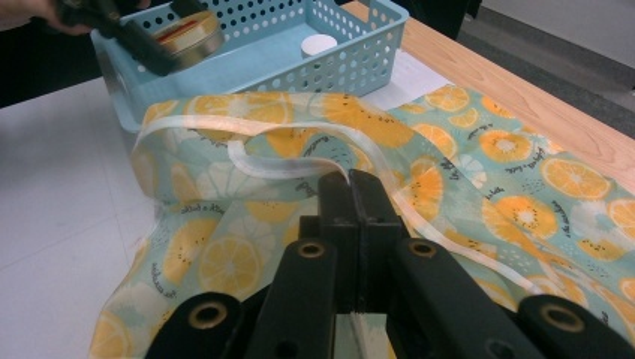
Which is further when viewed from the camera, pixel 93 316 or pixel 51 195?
pixel 51 195

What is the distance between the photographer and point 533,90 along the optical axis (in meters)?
0.401

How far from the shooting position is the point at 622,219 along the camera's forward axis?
0.250 meters

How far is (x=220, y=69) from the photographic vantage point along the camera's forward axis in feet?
1.414

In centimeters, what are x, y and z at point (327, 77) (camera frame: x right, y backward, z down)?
(1.1, -32.7, -10.4)

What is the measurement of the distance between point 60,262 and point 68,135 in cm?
17.3

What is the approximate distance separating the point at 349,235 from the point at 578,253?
0.252 metres

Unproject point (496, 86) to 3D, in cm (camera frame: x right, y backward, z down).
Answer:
(22.9, -40.9, -12.0)

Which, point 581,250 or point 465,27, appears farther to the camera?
point 465,27

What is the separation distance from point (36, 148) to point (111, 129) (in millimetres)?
82

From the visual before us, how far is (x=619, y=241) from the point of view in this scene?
0.241 metres

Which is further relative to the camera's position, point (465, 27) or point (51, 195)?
point (465, 27)

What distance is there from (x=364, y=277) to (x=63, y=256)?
314 millimetres

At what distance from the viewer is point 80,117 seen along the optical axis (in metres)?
0.398

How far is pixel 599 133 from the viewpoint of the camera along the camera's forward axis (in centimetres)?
35.2

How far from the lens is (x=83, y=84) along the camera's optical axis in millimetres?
439

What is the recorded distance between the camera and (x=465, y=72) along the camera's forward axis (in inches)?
16.86

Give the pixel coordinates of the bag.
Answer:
(300, 141)
